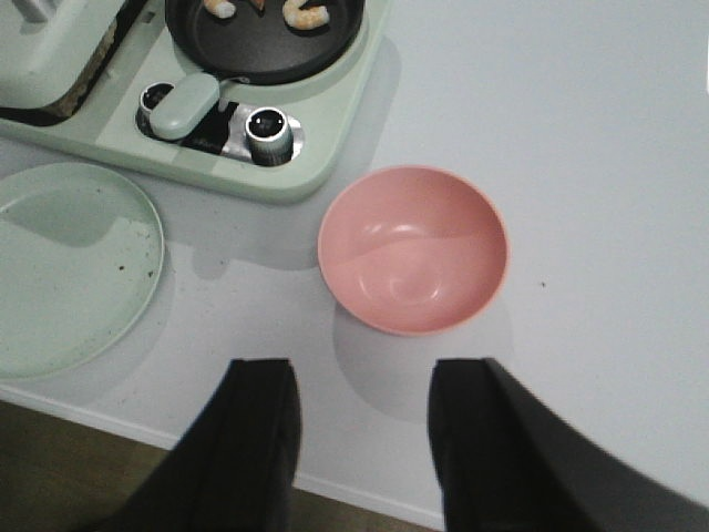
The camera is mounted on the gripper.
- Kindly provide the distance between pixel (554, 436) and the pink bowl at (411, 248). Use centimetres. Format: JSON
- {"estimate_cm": 34.4}
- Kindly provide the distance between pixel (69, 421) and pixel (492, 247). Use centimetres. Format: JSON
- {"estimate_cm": 33.1}
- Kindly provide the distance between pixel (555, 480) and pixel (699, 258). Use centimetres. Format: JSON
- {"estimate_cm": 43.8}
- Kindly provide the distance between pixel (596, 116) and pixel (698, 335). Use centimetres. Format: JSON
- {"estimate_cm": 20.5}
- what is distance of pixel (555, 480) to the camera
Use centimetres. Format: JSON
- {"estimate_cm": 7.4}
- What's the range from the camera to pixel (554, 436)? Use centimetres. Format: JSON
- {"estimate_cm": 8.3}
